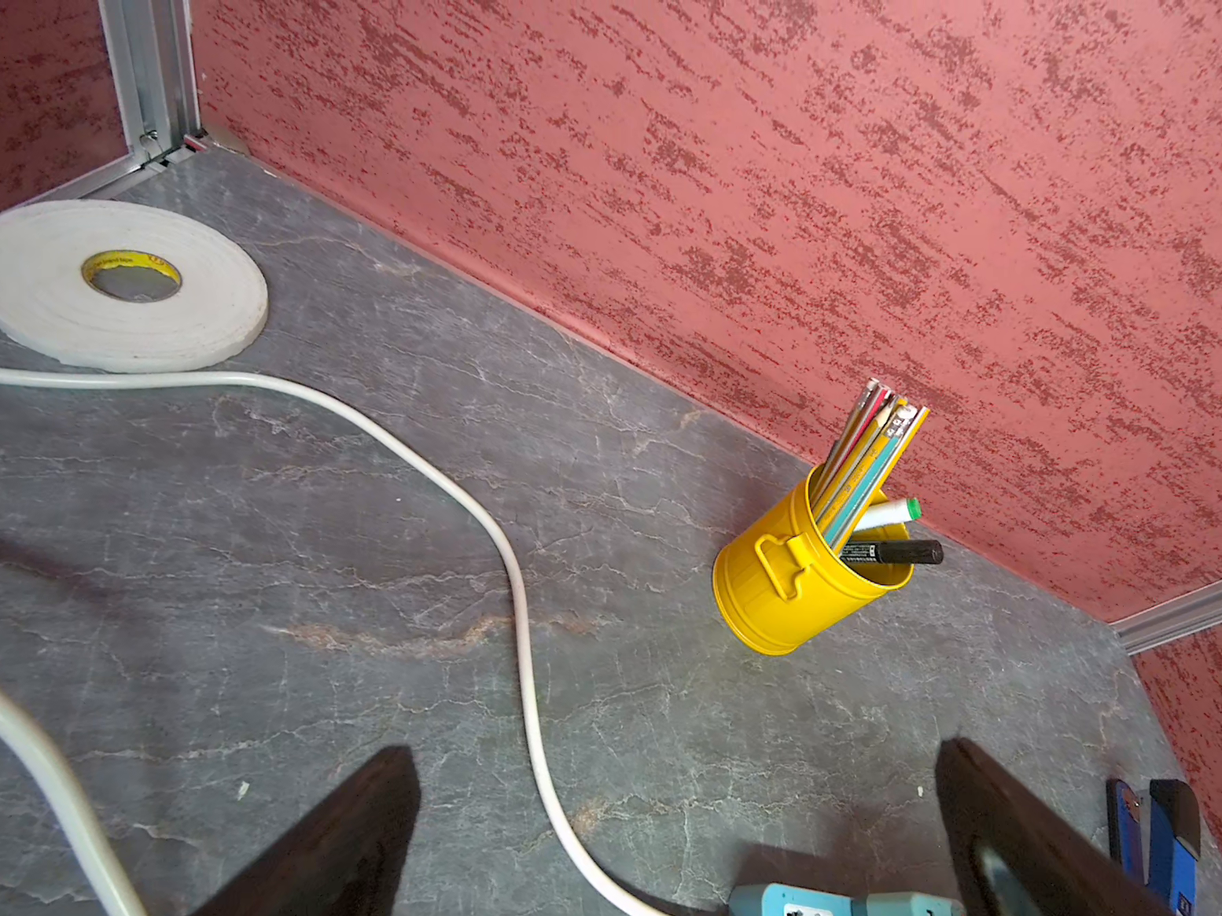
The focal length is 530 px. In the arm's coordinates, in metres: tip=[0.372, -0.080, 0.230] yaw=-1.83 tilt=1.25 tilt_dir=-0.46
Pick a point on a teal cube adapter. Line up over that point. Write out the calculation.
Teal cube adapter: at (893, 915)
Spot straight below the gripper: (432, 890)
Gap right in the picture ≈ 0.220 m
Gap up in the picture ≈ -0.007 m
Picture right, in the arm's axes = (cos(yaw), sin(yaw)) = (cos(-1.83), sin(-1.83)) = (-0.256, -0.967)
Picture up, in the arm's axes = (-sin(yaw), cos(yaw)) = (0.967, -0.256)
Move = gap right · picture right + gap up · picture up = 0.220 · (-0.256, -0.967) + (-0.007) · (0.967, -0.256) = (-0.063, -0.211) m
Goal = tip + move = (0.372, -0.080) + (-0.063, -0.211) = (0.309, -0.291) m
Length of the move = √((-0.063)² + (-0.211)²) = 0.220 m
Lined up already (within 0.02 m)? 0.220 ≥ 0.02, so no
